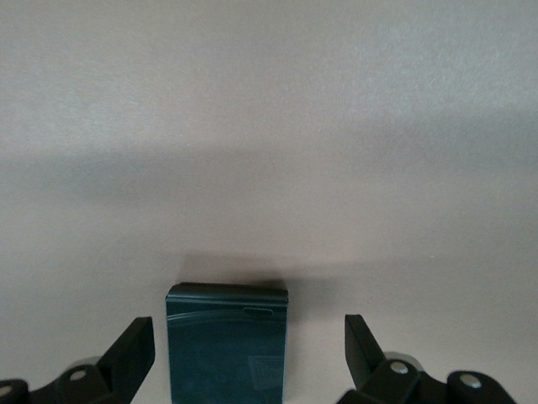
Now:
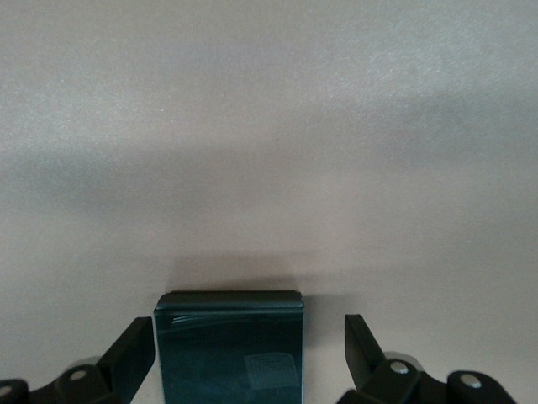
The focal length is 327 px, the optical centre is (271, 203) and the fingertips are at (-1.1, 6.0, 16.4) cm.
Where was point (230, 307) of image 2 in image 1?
[230, 299]
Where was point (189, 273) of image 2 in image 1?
[195, 267]
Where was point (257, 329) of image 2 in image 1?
[252, 321]
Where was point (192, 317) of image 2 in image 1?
[198, 309]
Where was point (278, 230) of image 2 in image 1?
[273, 228]
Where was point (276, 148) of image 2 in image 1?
[272, 155]
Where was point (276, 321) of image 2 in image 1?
[268, 315]
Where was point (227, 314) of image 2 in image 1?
[227, 305]
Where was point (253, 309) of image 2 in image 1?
[249, 302]
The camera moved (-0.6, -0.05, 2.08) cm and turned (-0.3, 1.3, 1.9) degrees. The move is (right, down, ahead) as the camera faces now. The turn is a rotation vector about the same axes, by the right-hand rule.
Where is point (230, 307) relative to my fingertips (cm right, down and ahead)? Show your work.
Match in image 1: (230, 299)
Lens distortion: small
Without the rotation = (230, 299) rotated by (0.3, -1.3, -1.9) degrees = (226, 299)
Disparity in y = 299 - 307 = -8 px, too small to triangulate
Depth by eye: about 15.0 cm
Right of the camera = (x - centre x) * depth / focal length = (230 - 271) * 15.0 / 327 = -1.9 cm
Down from the camera = (y - centre y) * depth / focal length = (307 - 203) * 15.0 / 327 = 4.8 cm
From the fingertips = (right, down, depth) - fingertips = (-1.9, 4.8, 15.0) - (-1.1, 6.0, 16.4) = (-0.8, -1.2, -1.4) cm
If I closed now, would that point be between the fingertips? maybe
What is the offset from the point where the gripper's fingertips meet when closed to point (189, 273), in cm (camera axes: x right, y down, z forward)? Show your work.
Match in image 1: (195, 267)
Lens distortion: small
Without the rotation = (195, 267) rotated by (0.3, -1.3, -1.9) degrees = (189, 268)
Disparity in y = 268 - 273 = -5 px, too small to triangulate
Depth by eye: about 16.3 cm
Right of the camera = (x - centre x) * depth / focal length = (189 - 271) * 16.3 / 327 = -4.1 cm
Down from the camera = (y - centre y) * depth / focal length = (273 - 203) * 16.3 / 327 = 3.5 cm
From the fingertips = (right, down, depth) - fingertips = (-4.1, 3.5, 16.3) - (-1.1, 6.0, 16.4) = (-3.0, -2.5, -0.1) cm
If I closed now, would that point be between the fingertips? no
